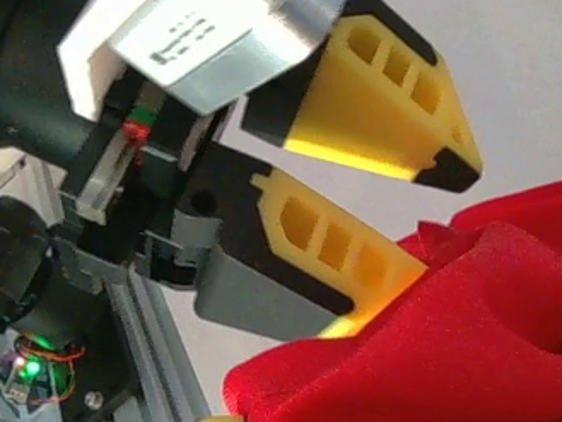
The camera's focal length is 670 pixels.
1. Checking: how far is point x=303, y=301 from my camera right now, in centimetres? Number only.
15.7
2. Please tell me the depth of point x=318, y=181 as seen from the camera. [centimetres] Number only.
49.3
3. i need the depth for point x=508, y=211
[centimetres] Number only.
37.2
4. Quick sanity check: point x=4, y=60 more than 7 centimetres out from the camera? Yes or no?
yes
